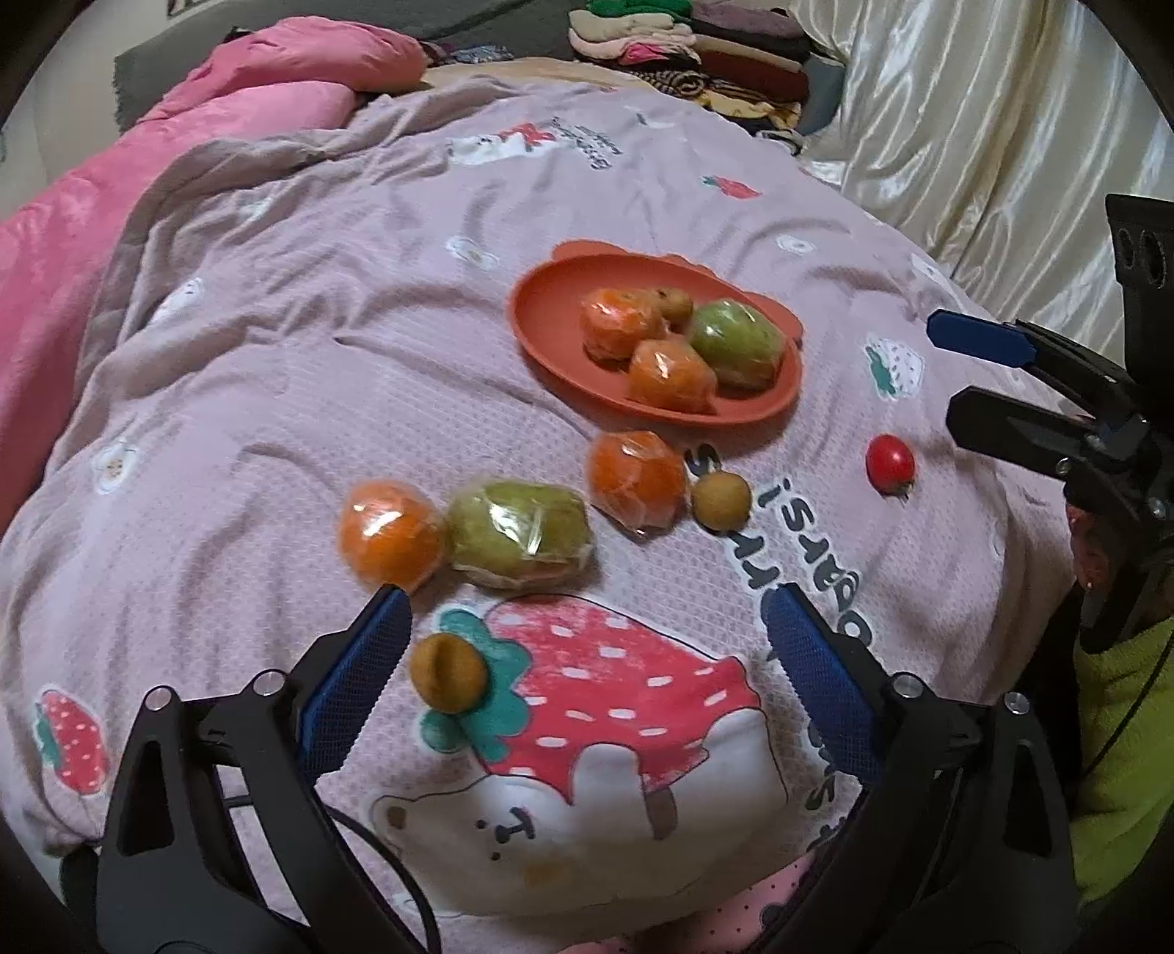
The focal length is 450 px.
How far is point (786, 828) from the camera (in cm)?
11.8
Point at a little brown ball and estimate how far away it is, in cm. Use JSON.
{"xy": [721, 501], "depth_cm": 17.6}
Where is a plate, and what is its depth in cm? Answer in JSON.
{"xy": [558, 346], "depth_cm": 22.4}
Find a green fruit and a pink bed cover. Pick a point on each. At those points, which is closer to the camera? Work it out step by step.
Green fruit: pixel (519, 534), depth ≈ 14.3 cm
Pink bed cover: pixel (294, 353), depth ≈ 20.9 cm
Comparison: 14.3 < 20.9
Closer: green fruit
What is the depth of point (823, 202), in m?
0.422
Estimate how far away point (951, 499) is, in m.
0.201
